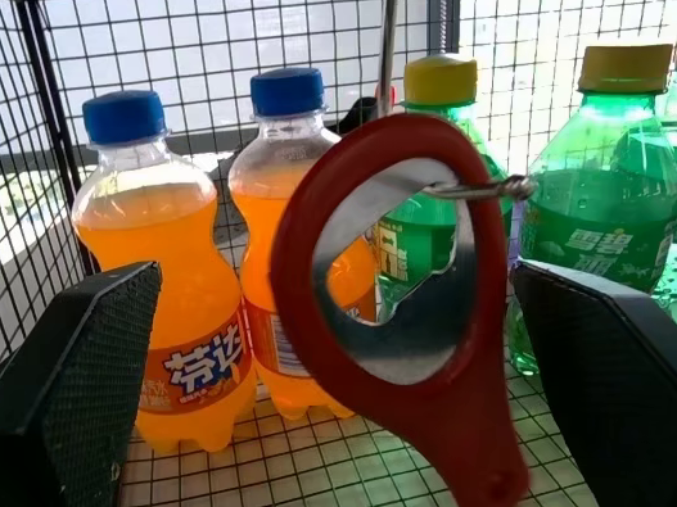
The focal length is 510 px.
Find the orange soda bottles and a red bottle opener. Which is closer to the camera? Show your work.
Orange soda bottles: at (183, 280), depth ≈ 21.3 cm
Red bottle opener: at (396, 318), depth ≈ 8.8 cm
Compare the depths: 8.8 < 21.3
Answer: red bottle opener
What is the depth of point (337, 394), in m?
0.081
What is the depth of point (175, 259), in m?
0.208
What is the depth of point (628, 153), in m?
0.212
